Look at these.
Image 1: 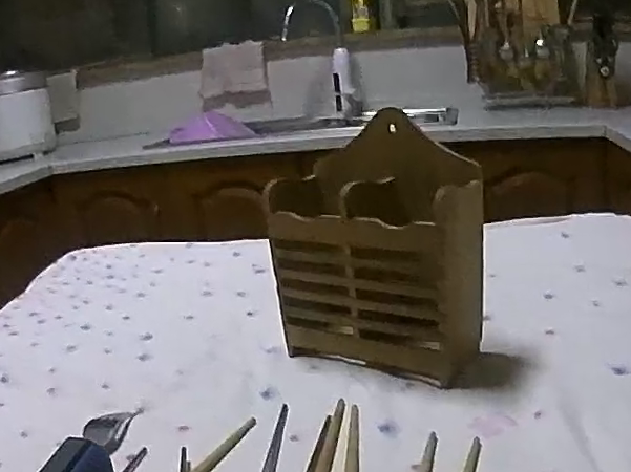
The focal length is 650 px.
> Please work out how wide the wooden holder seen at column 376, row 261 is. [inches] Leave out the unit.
6.2
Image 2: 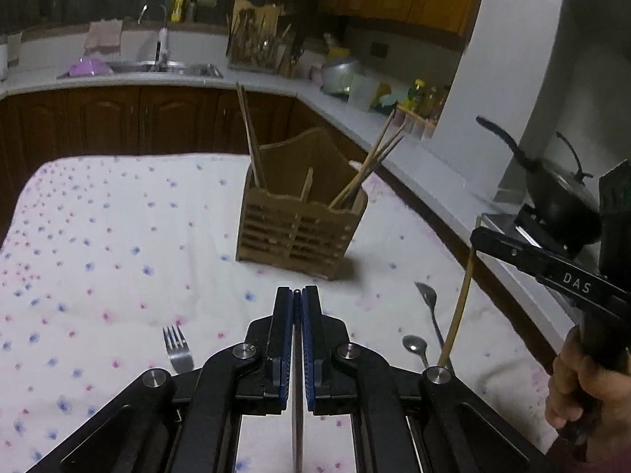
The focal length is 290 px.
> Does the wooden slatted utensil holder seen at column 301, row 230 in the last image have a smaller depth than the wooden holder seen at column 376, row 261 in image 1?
yes
